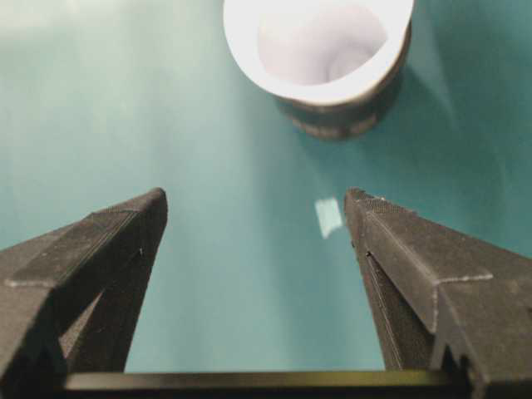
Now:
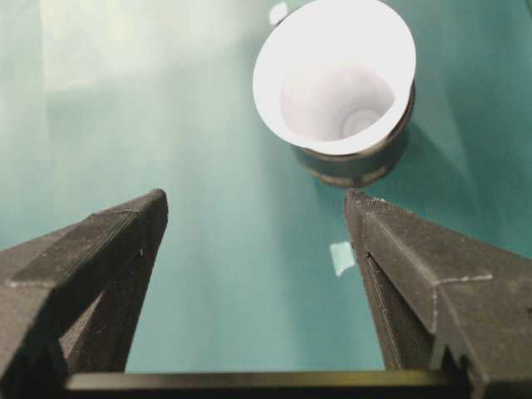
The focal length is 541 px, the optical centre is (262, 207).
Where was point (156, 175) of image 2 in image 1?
[123, 130]
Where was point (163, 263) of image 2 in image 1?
hidden
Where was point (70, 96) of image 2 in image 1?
[22, 38]
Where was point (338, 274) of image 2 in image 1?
[325, 236]
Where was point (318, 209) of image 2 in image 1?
[301, 163]
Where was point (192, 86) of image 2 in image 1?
[159, 26]
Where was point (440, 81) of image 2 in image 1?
[437, 19]
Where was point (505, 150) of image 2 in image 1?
[507, 96]
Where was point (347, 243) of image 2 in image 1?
[333, 200]
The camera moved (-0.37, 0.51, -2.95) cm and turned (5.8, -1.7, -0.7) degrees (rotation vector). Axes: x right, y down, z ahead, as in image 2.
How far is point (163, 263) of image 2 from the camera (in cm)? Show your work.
Match in image 1: hidden, so can't triangulate
Estimated depth ≈ 33.6 cm
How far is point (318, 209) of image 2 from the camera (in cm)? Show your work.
Match in image 1: (301, 163)
Lens distortion: small
With the camera's turn undone = (301, 163) rotated by (-5.8, 1.7, 0.7) degrees = (317, 218)
Parallax in y = 218 - 209 = 9 px, too small to triangulate
Estimated depth ≈ 32.7 cm
